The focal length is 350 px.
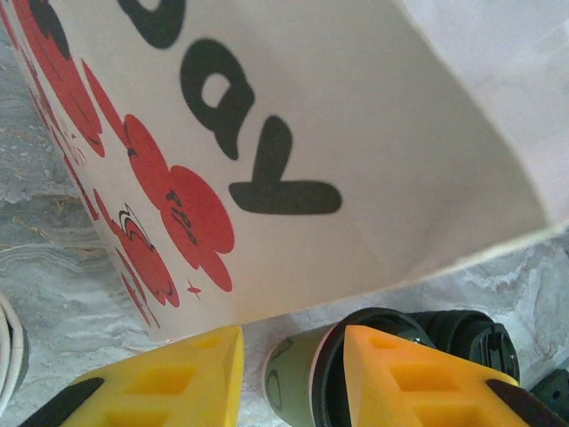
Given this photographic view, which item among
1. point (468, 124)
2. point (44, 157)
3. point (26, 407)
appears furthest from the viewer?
point (44, 157)

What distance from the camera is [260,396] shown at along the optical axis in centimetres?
26.7

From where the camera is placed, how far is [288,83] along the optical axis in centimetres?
5.4

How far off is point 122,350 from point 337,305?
7.15 inches

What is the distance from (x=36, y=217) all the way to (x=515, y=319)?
1.681 ft

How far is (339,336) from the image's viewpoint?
0.18 m

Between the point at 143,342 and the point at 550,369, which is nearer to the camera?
the point at 143,342

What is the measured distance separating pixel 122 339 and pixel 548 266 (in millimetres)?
560

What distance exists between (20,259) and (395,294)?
319 millimetres

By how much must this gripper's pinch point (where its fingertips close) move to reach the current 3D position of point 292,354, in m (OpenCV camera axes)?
(0.001, 0.056, 0.132)

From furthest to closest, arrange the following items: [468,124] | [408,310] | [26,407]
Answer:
[408,310], [26,407], [468,124]

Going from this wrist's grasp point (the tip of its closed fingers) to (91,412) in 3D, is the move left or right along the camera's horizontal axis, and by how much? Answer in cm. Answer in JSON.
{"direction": "left", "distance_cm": 3.2}

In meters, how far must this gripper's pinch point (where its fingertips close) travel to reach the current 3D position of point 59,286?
0.21

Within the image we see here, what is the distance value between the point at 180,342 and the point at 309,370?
4.96 inches

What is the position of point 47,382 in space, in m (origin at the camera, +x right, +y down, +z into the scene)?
(-0.149, 0.104, 0.213)

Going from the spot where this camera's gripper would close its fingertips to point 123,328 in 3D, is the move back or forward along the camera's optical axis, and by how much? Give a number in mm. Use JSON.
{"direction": "forward", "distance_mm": 148}

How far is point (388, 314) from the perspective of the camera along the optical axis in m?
0.20

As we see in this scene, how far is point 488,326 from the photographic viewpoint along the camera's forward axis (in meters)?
0.27

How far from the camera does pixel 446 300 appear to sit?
0.39 m

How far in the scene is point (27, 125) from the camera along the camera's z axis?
0.833 ft

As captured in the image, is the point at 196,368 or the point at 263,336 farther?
the point at 263,336

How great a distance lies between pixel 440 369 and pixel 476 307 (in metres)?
0.40

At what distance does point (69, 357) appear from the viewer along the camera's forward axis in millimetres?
222

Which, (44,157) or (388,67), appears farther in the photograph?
(44,157)

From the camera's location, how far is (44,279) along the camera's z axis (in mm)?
229

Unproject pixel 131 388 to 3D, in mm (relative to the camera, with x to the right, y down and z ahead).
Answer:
(-28, 31, 62)

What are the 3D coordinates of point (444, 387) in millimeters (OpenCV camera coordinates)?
(30, 33, 66)
